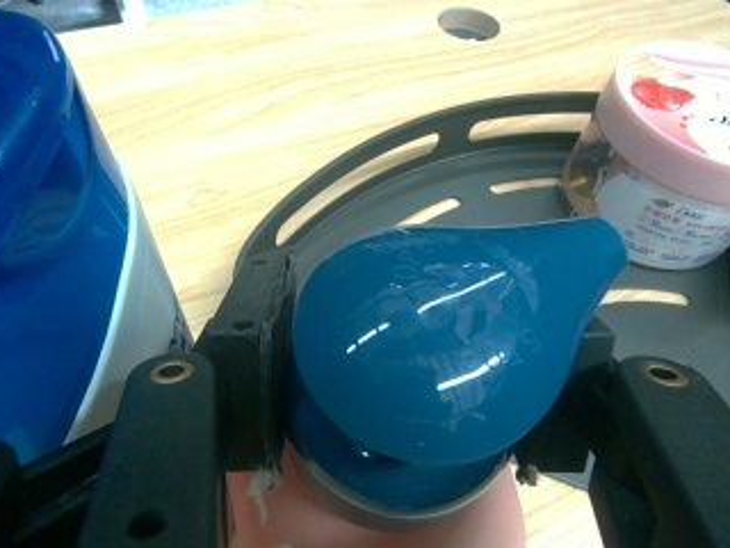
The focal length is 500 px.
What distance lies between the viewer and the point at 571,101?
0.924 ft

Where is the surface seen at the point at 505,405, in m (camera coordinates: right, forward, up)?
(0.020, 0.072, -0.019)

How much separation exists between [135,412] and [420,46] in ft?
1.202

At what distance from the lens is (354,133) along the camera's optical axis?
1.002 feet

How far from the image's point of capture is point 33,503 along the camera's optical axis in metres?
0.061

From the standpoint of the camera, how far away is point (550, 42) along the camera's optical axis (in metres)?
0.390

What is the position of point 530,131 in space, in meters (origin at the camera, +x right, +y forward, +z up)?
(0.103, 0.313, 0.089)

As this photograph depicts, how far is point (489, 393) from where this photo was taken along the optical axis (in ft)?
0.234

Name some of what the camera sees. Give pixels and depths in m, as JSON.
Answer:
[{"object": "glossy teal teardrop-shaped plastic cap", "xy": [448, 343], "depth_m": 0.073}]

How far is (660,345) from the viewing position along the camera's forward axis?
0.236 metres

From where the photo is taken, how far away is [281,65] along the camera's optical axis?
1.115ft

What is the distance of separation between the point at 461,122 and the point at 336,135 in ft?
0.251

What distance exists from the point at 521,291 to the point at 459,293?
1.0 centimetres

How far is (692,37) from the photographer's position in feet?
1.363

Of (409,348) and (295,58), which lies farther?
(295,58)

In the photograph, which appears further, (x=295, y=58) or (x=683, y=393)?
(x=295, y=58)

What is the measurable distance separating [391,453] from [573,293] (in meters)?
0.039

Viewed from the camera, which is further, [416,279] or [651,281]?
[651,281]
